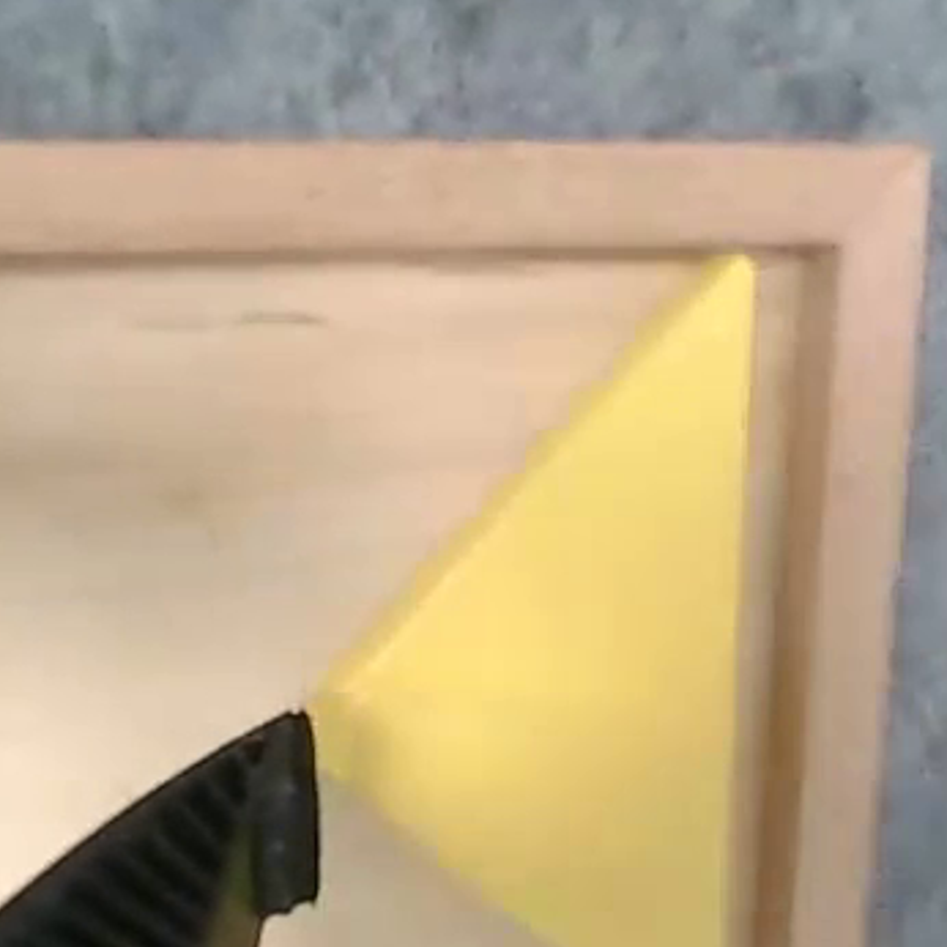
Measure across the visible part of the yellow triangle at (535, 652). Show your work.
Real size ≈ 4.5 cm
Edge pixels: (359, 645), (734, 660)
Apparent size = √((734 − 359)² + (660 − 645)²) = 375 px
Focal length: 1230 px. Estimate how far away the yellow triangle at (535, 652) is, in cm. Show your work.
Distance from the camera = focal length × real size ÷ apparent size = 1230 × 4.5 ÷ 375 = 14.8 cm
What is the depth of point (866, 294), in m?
0.142
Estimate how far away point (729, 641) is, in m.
0.146
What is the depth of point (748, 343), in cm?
14.0
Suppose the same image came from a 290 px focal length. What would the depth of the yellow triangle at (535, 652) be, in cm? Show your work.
Distance from the camera = focal length × real size ÷ apparent size = 290 × 4.5 ÷ 375 = 3.5 cm
